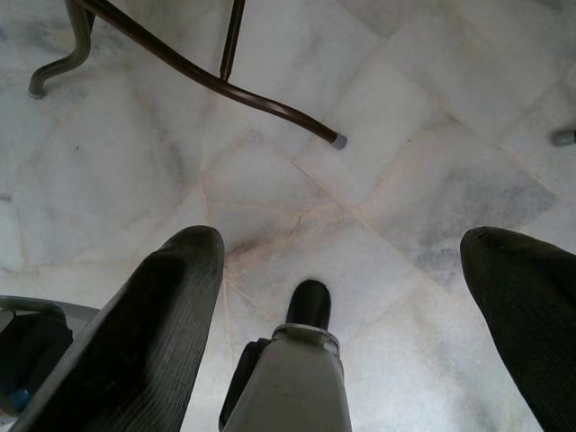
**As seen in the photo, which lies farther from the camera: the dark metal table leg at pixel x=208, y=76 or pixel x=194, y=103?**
pixel x=194, y=103

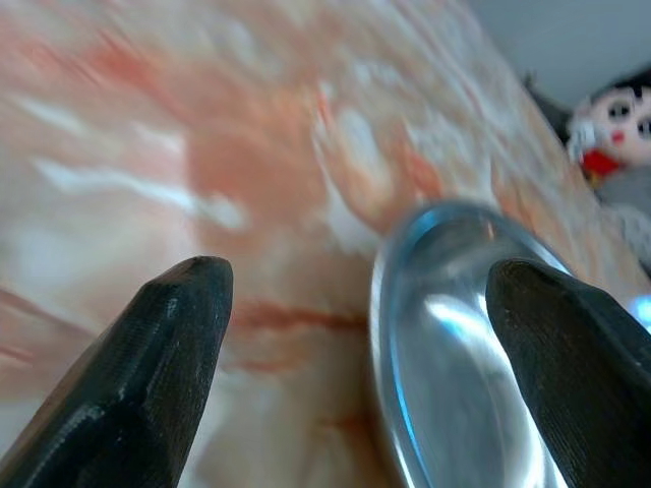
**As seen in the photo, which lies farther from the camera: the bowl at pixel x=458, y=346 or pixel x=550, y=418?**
the bowl at pixel x=458, y=346

